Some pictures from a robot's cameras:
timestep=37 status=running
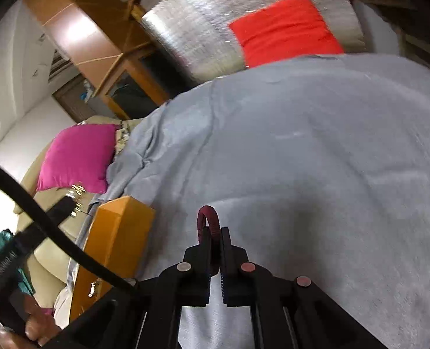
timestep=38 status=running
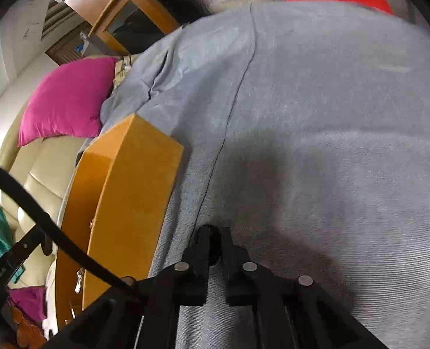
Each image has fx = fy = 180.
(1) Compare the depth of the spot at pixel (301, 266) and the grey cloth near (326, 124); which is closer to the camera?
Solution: the spot at pixel (301, 266)
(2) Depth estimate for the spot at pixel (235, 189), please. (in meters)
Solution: roughly 0.144 m
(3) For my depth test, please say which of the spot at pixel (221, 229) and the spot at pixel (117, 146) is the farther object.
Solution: the spot at pixel (117, 146)
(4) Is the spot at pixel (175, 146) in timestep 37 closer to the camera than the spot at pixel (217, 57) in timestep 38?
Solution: no
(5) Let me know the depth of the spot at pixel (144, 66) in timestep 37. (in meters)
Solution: roughly 0.779 m
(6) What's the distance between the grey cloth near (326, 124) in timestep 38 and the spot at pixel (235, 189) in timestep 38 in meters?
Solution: roughly 0.095 m
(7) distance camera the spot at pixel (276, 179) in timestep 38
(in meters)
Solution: roughly 0.129 m
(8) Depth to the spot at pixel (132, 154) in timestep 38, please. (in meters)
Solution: roughly 0.122 m
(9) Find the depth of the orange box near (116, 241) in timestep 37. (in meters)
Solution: roughly 0.235 m
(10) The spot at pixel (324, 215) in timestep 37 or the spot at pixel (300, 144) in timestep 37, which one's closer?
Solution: the spot at pixel (324, 215) in timestep 37
